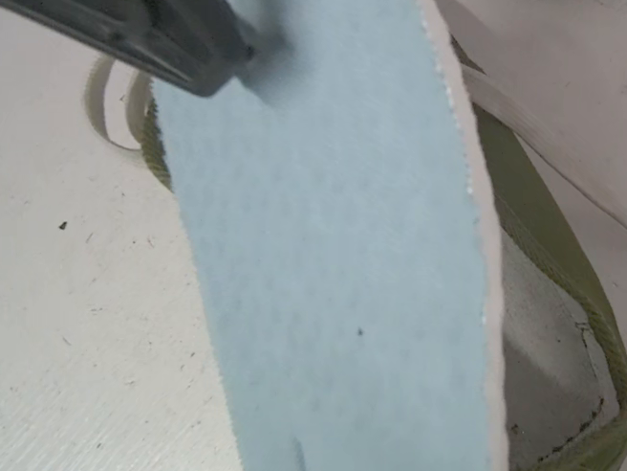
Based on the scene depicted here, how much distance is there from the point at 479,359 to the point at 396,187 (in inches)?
1.02

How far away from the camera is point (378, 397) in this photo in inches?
4.19

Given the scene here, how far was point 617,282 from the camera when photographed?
224 millimetres

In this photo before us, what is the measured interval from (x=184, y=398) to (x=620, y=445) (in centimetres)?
16.2

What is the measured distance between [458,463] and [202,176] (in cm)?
9.2

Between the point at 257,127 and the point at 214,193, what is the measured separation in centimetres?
2.9

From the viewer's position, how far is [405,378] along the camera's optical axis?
99 mm

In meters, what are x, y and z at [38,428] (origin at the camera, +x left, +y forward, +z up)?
(0.103, 0.283, -0.069)

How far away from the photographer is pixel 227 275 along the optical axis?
0.154 m

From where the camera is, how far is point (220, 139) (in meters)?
0.145

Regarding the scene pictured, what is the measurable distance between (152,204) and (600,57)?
204 mm

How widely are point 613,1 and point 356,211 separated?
22.2cm

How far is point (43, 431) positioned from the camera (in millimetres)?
282

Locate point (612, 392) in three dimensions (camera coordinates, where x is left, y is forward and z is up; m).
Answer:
(-0.105, 0.214, -0.051)

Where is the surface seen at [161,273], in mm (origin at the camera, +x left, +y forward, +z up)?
(60, 288, -14)

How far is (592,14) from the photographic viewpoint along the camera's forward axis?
0.858 ft

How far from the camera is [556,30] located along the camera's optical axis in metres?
0.264

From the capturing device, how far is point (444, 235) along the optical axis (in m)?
0.086
